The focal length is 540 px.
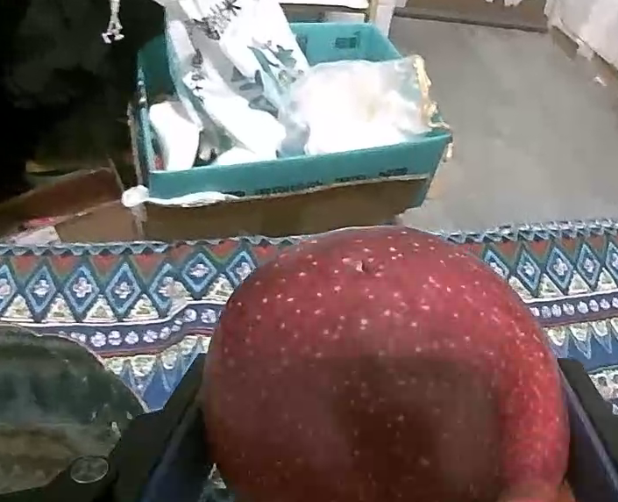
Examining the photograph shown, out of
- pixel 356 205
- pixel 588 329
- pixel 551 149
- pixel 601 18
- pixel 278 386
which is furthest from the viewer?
pixel 601 18

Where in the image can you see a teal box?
(292, 164)

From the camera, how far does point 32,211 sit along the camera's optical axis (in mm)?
755

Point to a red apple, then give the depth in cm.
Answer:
(380, 410), 7.6 cm

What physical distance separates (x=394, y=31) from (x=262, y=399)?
165.1 cm

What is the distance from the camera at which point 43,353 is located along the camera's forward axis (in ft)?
1.077

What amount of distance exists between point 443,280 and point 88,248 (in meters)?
0.389

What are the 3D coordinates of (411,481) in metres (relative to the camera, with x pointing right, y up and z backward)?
(0.014, -0.034, -0.074)

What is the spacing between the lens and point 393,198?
2.133 feet

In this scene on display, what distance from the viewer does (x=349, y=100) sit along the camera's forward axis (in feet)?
1.996

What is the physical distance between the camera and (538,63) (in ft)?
5.133

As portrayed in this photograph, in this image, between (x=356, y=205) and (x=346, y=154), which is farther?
(x=356, y=205)

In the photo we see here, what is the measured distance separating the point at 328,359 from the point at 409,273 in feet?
0.066

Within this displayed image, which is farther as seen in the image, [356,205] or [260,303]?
[356,205]

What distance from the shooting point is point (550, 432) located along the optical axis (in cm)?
8.0

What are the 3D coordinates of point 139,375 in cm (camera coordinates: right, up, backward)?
(-12.3, -8.9, -36.8)

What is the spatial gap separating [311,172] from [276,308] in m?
0.497

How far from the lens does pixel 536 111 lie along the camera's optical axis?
1.363m

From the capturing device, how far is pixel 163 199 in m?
0.543
